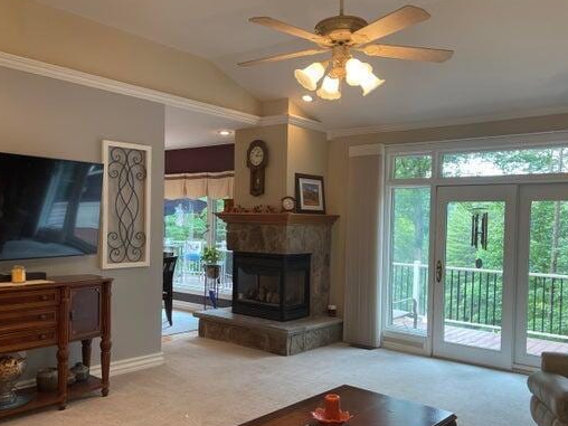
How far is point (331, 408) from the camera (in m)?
2.462
